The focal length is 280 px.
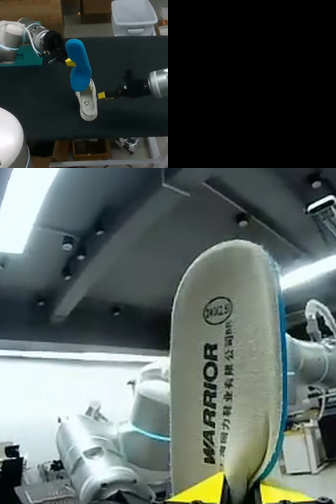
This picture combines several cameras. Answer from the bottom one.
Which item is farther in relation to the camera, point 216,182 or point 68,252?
point 68,252

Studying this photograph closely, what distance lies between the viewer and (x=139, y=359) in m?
5.628

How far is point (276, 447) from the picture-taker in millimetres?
94

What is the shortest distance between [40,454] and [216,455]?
4.734 meters

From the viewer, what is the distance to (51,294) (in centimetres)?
438.7

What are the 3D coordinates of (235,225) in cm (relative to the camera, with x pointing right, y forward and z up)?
(80.0, 339.7, 145.5)

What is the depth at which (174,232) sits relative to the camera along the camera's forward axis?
3.490m

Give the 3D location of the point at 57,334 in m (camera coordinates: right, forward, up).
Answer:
(-1.935, 4.641, 0.073)

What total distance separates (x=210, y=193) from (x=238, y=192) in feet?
1.025

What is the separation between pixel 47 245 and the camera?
3362 mm

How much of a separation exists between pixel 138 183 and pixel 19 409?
12.161ft

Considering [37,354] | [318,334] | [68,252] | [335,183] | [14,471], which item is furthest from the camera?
[37,354]

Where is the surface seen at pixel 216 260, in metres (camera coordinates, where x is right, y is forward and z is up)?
(0.023, 0.133, 0.037)

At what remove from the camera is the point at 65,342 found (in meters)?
4.668

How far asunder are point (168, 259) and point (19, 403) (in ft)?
10.747

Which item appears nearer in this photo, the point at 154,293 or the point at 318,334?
the point at 318,334

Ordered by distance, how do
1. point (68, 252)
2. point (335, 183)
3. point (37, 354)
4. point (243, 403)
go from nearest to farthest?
1. point (243, 403)
2. point (335, 183)
3. point (68, 252)
4. point (37, 354)

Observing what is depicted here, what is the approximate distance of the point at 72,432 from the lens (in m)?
0.440

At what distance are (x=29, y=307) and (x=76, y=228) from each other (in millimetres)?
1946

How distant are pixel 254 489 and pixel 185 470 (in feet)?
0.145

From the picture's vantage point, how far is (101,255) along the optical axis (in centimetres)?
316.8

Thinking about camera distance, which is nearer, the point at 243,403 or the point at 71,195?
the point at 243,403

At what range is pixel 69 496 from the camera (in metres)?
1.078
